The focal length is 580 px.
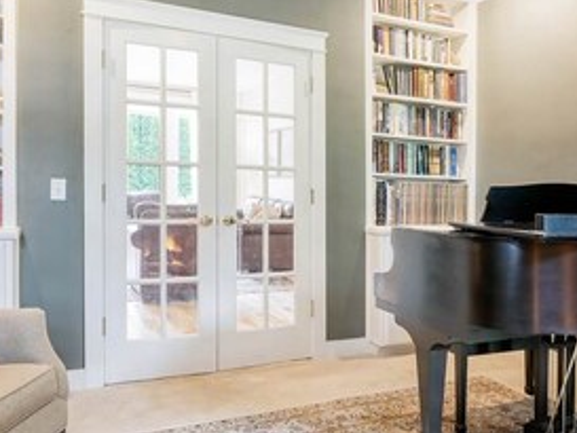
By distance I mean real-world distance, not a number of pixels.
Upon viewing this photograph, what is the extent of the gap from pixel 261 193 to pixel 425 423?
186 cm

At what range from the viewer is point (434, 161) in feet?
13.3

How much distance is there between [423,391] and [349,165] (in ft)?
6.34

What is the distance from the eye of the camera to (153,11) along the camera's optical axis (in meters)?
3.29

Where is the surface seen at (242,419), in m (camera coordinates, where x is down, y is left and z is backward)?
(0.95, 0.20, -2.77)

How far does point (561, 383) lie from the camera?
2584mm

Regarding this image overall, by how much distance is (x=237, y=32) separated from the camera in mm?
3470

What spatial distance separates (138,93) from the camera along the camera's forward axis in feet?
10.8

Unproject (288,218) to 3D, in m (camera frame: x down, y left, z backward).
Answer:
(0.01, -0.02, -3.68)

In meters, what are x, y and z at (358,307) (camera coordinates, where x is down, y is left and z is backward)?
(0.60, -0.49, -3.84)

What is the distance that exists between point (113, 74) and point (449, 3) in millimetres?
2435

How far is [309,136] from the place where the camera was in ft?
12.1

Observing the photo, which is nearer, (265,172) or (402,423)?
(402,423)

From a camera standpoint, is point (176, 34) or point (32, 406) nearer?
point (32, 406)

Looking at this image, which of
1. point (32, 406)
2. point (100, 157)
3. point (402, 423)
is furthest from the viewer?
point (100, 157)

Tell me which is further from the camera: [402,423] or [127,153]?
[127,153]

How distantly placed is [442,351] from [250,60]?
2200 mm

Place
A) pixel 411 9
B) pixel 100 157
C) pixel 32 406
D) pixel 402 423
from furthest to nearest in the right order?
pixel 411 9, pixel 100 157, pixel 402 423, pixel 32 406

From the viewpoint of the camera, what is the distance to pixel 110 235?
129 inches

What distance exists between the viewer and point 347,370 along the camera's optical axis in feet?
11.5

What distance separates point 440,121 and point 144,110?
2.06 m

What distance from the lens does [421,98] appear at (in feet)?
13.1

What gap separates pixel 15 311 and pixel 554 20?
329 cm
